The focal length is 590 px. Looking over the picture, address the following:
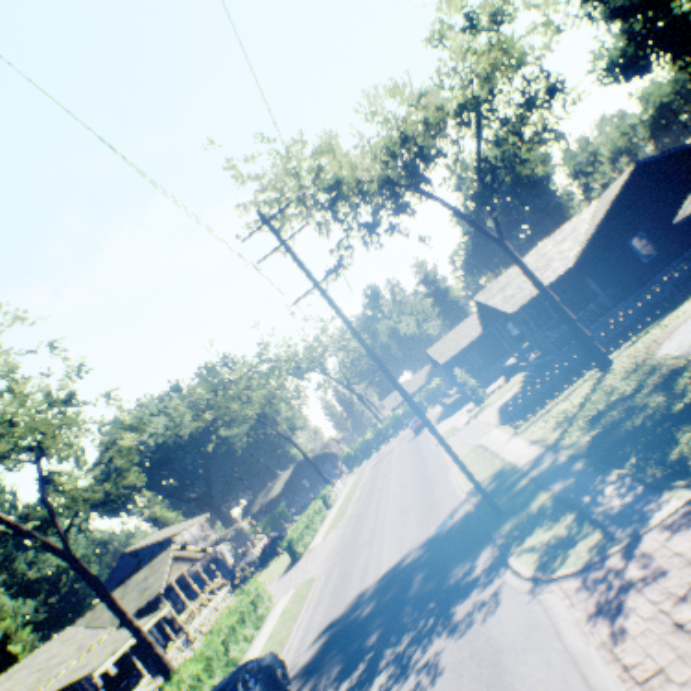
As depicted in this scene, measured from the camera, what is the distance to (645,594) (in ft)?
28.8

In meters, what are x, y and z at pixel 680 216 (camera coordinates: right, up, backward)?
(12.17, 4.62, -20.65)

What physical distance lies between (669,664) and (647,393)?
40.5 feet

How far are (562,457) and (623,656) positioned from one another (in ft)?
34.8

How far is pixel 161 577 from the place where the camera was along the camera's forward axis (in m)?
44.6

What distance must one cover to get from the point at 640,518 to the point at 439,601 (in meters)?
6.22

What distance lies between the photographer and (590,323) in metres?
34.7

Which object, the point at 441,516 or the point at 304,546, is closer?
the point at 441,516

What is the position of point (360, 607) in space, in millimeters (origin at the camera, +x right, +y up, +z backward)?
(588, -9033, -19987)

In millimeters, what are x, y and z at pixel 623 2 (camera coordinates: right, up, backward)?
(18938, 23055, -39399)

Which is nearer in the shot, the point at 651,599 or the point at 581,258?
the point at 651,599

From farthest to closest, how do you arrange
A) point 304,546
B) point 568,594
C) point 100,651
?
point 304,546 → point 100,651 → point 568,594

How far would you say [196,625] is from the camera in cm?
4437

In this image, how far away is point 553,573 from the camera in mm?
11519

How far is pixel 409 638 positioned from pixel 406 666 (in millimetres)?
1313

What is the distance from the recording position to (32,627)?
6850cm

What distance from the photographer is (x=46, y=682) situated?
34.9m

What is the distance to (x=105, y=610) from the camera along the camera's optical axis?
46554 millimetres

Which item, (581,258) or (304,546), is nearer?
(581,258)

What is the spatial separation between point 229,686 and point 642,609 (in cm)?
1187

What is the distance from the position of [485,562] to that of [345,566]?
14.4m

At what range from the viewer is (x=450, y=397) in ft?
253

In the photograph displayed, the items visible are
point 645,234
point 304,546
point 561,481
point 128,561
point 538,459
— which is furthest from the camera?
point 128,561
